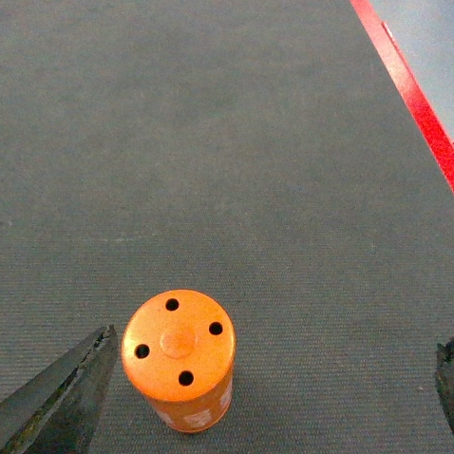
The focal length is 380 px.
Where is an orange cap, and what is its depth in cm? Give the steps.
Position in the image: (179, 337)
Edge pixels: (122, 360), (233, 360)
Apparent size = 233 - 122 = 111 px
Real size ≈ 4.0 cm
Depth = focal length · real size / apparent size = 380 · 4.0 / 111 = 13.7 cm
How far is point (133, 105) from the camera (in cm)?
37.2
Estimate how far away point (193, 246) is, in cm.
26.6
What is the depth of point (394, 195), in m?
0.31
